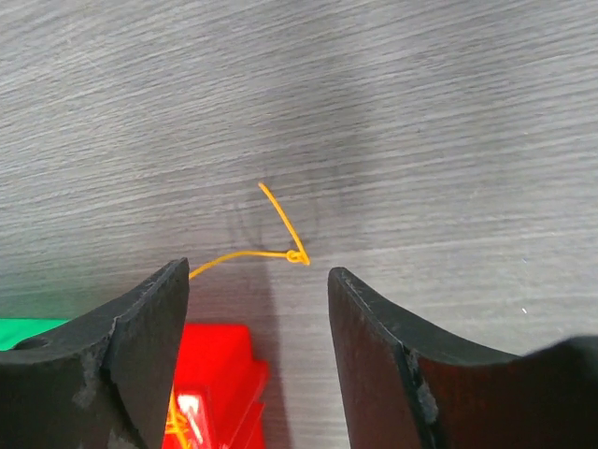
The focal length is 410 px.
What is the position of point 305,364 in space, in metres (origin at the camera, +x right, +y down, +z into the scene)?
(0.003, 0.078, 0.227)

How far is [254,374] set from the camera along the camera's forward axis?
0.213 meters

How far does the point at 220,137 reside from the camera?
207 mm

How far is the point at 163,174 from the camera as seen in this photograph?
0.219 meters

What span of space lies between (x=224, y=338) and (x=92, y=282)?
10.5 centimetres

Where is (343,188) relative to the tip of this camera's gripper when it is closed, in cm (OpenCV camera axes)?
(3.7, -3.5, 5.1)

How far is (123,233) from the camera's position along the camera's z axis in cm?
23.3

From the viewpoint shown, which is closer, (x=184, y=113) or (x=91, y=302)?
(x=184, y=113)

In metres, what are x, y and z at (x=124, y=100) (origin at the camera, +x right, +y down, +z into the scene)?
(-0.096, -0.068, 0.214)

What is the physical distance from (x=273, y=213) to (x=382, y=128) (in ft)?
0.223

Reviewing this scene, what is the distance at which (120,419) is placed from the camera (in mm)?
77

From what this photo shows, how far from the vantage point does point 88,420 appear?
0.207 feet

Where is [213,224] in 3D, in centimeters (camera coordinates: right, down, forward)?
(-4.7, 0.0, 21.9)

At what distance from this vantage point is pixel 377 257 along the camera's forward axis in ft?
0.670

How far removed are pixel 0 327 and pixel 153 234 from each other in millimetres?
135

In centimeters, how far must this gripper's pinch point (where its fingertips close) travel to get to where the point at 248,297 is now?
8.1

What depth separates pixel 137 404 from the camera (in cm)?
8.8

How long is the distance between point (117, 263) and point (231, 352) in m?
0.100

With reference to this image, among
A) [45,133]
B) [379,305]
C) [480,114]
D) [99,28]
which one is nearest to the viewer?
[379,305]

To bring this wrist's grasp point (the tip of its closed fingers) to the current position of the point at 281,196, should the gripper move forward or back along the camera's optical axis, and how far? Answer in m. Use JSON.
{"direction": "forward", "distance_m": 0.059}

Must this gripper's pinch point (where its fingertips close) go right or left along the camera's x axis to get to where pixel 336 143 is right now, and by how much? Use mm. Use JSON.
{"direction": "right", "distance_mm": 34}

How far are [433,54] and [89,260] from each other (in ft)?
0.728

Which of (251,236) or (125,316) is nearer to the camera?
(125,316)

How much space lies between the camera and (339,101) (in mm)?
191

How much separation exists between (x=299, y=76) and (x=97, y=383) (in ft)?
0.535

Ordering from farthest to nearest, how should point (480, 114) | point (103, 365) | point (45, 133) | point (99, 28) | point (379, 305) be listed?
1. point (45, 133)
2. point (99, 28)
3. point (480, 114)
4. point (379, 305)
5. point (103, 365)

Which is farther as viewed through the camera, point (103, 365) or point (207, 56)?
point (207, 56)
